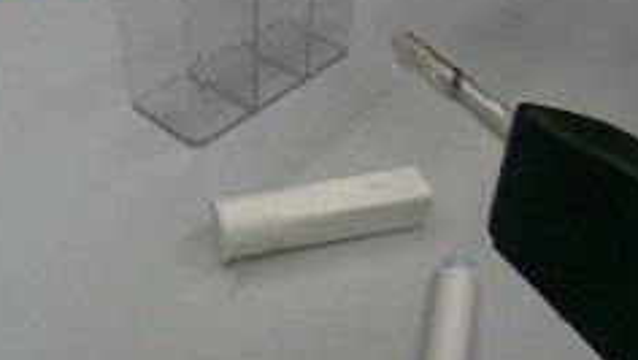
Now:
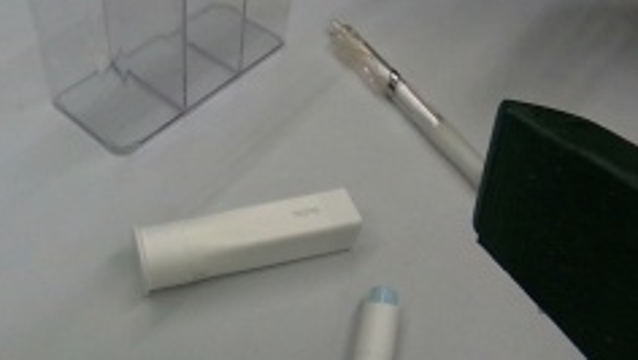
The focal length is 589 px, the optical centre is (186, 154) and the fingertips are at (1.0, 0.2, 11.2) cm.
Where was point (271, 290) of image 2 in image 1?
[346, 261]
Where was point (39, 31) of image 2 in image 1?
[122, 35]
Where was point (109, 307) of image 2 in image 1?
[188, 275]
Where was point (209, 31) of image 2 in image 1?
[276, 42]
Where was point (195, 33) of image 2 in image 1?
[265, 44]
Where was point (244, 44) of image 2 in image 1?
[310, 53]
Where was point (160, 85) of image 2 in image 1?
[232, 89]
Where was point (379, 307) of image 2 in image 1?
[456, 271]
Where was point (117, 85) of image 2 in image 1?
[193, 89]
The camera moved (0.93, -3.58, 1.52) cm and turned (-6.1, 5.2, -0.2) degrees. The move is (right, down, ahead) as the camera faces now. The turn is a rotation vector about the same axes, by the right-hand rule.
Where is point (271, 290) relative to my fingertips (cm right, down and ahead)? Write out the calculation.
Match in image 1: (346, 261)
Lens distortion: small
Corrected for the turn = (346, 261) rotated by (6.1, -5.2, 0.2) degrees = (288, 196)
Shift in y = 196 − 290 = -94 px
Pixels from centre = 196 − 154 = 42 px
Depth = (focal length × move down − pixels from centre × move ahead) ÷ shift = (589 × (-3.58) − 42 × 1.52) ÷ (-94) = (-2108.62 − 63.84) ÷ (-94) = -2172.46 ÷ (-94) = 23.1 cm
Right of the camera = (x − centre x) × depth ÷ focal length = (271 − 186) × 23.1 ÷ 589 = 3.3 cm
Down from the camera = (y − centre y) × depth ÷ focal length = (290 − 154) × 23.1 ÷ 589 = 5.3 cm
From the fingertips = (right, down, depth) − fingertips = (3.3, 5.3, 23.1) − (1.0, 0.2, 11.2) = (2.3, 5.1, 11.9) cm
Between the fingers? no
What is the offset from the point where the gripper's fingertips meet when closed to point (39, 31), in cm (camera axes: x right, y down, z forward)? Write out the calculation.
Match in image 1: (122, 35)
Lens distortion: small
Corrected for the turn = (122, 35) rotated by (6.1, -5.2, 0.2) degrees = (65, -35)
Shift in y = -35 − 31 = -66 px
Pixels from centre = -35 − 154 = -189 px
Depth = (focal length × move down − pixels from centre × move ahead) ÷ shift = (589 × (-3.58) − (-189) × 1.52) ÷ (-66) = (-2108.62 − (-287.28)) ÷ (-66) = -1821.34 ÷ (-66) = 27.6 cm
Right of the camera = (x − centre x) × depth ÷ focal length = (39 − 186) × 27.6 ÷ 589 = -6.9 cm
Down from the camera = (y − centre y) × depth ÷ focal length = (31 − 154) × 27.6 ÷ 589 = -5.8 cm
From the fingertips = (right, down, depth) − fingertips = (-6.9, -5.8, 27.6) − (1.0, 0.2, 11.2) = (-7.9, -6.0, 16.4) cm
Between the fingers? no
